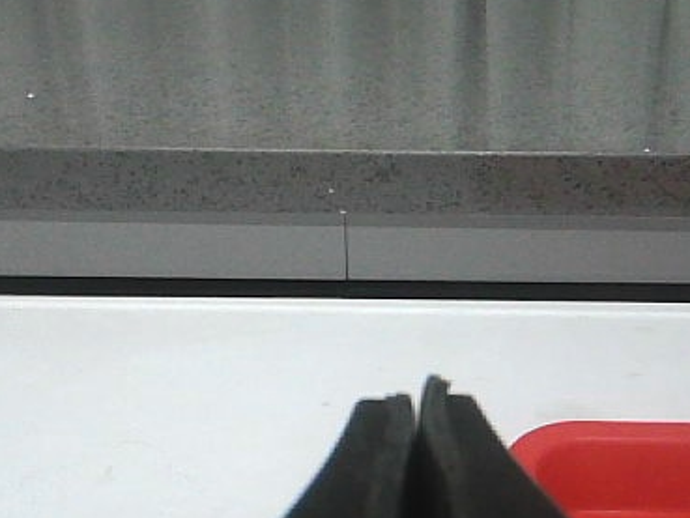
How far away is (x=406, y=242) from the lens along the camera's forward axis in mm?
565

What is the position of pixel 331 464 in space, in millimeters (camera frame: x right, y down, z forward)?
(-1, 23, 102)

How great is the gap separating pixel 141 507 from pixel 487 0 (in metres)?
0.747

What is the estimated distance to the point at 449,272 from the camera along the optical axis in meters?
0.573

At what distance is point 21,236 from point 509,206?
0.982ft

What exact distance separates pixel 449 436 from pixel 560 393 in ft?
1.250

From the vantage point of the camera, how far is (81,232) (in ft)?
1.897

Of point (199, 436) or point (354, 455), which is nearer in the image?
point (354, 455)

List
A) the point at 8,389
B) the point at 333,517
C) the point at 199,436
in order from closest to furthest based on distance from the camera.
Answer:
1. the point at 333,517
2. the point at 199,436
3. the point at 8,389

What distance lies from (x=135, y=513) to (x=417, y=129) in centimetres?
28.7

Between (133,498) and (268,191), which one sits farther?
(268,191)

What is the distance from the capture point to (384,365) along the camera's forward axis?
50.2 centimetres

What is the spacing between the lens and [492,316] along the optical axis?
547mm

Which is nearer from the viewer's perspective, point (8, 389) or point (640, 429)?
point (640, 429)

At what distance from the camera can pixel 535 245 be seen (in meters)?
0.558

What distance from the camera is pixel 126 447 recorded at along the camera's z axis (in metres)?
0.442

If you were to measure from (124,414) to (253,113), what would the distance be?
0.227 meters

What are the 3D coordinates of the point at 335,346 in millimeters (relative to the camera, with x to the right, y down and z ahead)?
(-5, 50, 522)

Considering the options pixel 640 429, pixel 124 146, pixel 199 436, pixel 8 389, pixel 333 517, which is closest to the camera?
pixel 333 517

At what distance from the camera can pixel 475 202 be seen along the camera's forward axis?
539 millimetres

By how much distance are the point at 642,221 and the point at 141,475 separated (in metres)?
0.319

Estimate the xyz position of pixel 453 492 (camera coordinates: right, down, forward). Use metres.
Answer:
(0.011, 0.024, 0.092)

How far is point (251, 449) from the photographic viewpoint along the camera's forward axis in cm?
43.8
